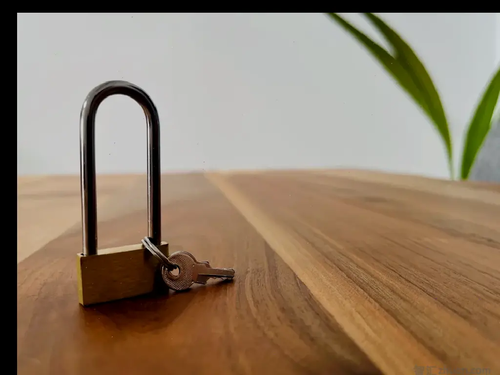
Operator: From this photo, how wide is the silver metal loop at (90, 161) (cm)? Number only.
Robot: 3.4
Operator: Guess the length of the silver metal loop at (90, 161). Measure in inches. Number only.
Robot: 2.9
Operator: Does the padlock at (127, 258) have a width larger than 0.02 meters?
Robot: Yes.
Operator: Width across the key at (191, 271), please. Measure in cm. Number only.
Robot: 1.5
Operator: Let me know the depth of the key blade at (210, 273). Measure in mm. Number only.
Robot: 318
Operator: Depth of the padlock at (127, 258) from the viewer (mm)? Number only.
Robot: 297
